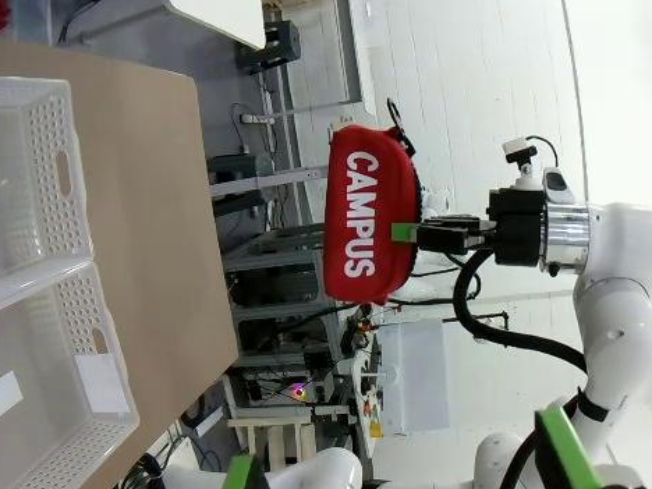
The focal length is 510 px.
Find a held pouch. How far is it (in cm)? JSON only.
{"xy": [368, 213], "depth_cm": 57.9}
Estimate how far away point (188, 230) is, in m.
0.889
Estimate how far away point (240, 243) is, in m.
3.152
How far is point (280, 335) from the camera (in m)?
2.993
